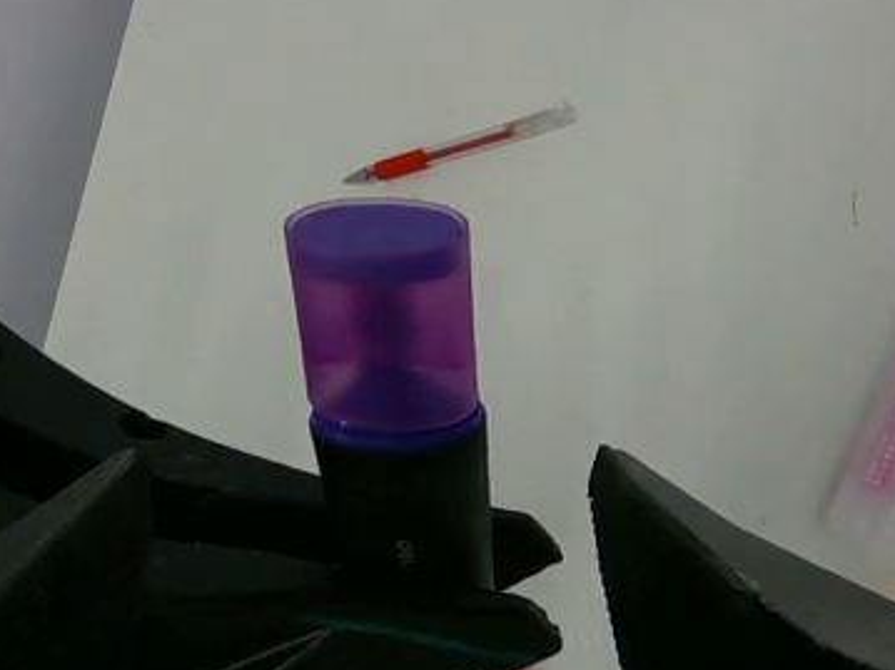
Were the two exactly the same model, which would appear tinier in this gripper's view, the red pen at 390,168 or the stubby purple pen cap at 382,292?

The red pen.

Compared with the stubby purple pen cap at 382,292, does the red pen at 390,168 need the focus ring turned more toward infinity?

Yes.

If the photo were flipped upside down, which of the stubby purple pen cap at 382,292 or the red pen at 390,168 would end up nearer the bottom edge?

The red pen.

